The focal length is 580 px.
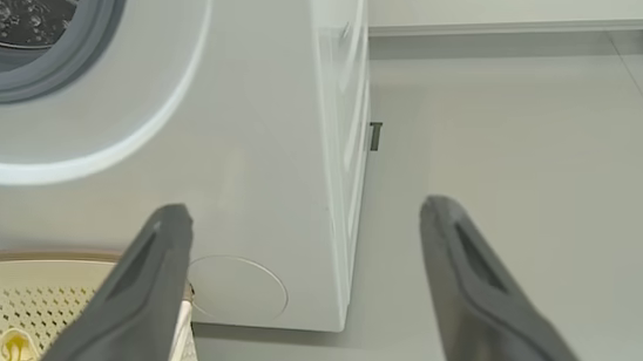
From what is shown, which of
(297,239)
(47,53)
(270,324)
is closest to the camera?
(47,53)

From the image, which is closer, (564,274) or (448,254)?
(448,254)

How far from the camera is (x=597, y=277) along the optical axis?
665 millimetres

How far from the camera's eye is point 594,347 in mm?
596

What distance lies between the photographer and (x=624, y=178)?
790mm

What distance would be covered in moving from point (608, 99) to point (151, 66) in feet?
2.54

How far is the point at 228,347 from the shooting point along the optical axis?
2.067 feet

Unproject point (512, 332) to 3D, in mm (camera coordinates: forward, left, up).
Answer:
(78, -25, -20)

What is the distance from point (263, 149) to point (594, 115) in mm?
658

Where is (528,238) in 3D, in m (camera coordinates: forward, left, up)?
(0.720, -0.251, -0.070)

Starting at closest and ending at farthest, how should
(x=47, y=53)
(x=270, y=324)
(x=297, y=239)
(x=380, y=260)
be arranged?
1. (x=47, y=53)
2. (x=297, y=239)
3. (x=270, y=324)
4. (x=380, y=260)

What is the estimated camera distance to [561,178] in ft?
2.63

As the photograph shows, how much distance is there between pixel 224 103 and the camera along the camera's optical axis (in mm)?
435

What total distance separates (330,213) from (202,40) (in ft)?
0.59

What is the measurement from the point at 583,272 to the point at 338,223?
31.8cm

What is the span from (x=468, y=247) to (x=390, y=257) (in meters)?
0.62

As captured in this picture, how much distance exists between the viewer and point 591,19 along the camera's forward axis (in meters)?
1.01

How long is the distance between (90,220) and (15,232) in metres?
0.09

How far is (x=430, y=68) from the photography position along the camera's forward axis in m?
1.07

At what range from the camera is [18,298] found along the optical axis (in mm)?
590

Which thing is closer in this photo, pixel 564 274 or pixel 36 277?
pixel 36 277

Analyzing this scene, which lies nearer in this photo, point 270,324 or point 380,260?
point 270,324

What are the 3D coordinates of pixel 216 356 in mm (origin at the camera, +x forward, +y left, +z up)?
(622, 111, -186)
